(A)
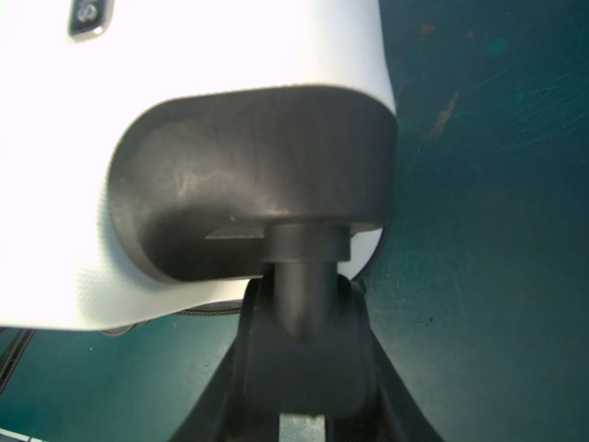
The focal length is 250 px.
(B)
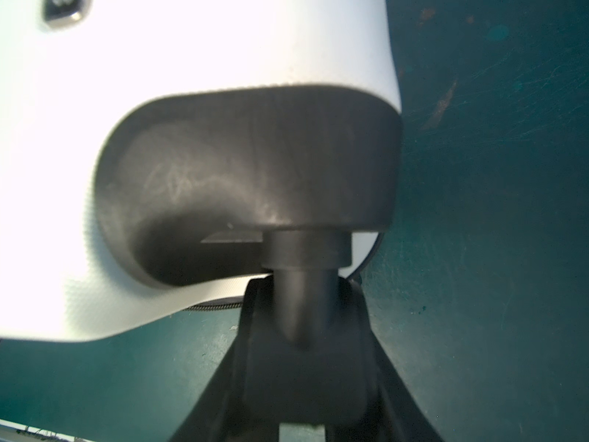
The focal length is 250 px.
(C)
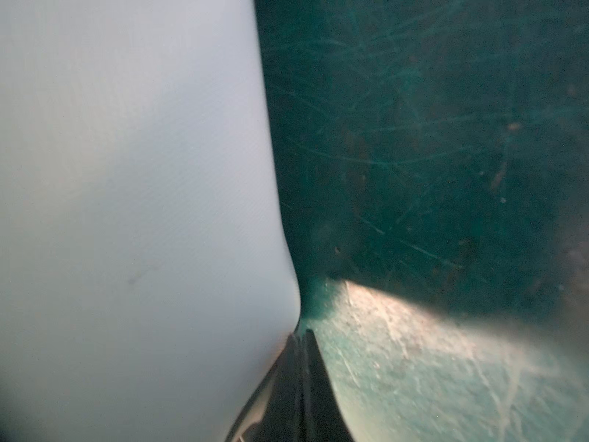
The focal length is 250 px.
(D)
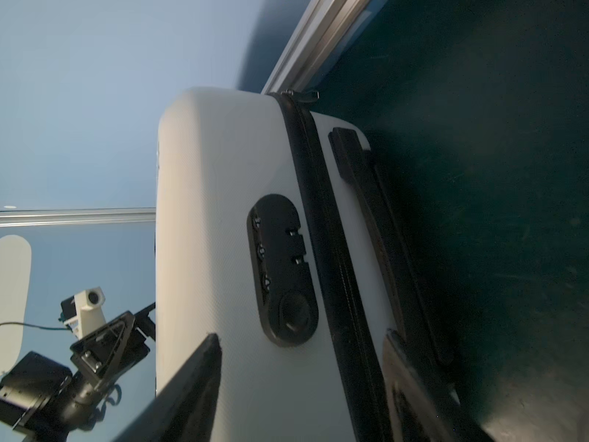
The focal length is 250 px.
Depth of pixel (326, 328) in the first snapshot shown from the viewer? About 6.8cm from the camera.
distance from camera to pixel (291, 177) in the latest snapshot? Somewhere near 17.5cm.
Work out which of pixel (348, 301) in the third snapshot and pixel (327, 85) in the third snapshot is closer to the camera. Pixel (327, 85) in the third snapshot.
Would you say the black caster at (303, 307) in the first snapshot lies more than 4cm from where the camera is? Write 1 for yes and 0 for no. 1
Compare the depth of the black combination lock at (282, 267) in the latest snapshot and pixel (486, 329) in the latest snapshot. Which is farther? Pixel (486, 329) in the latest snapshot, I'd say.
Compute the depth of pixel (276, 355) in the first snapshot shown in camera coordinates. 6.7cm, roughly.
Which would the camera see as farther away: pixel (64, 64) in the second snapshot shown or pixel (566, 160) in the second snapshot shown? Pixel (566, 160) in the second snapshot shown, by depth.
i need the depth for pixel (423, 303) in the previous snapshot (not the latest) That's 9.0cm.
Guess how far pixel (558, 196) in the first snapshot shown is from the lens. 20.8cm from the camera.
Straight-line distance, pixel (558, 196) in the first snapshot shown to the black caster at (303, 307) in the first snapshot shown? It's about 26.7cm.
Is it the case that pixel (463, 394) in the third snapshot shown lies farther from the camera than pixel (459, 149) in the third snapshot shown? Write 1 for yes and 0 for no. 1
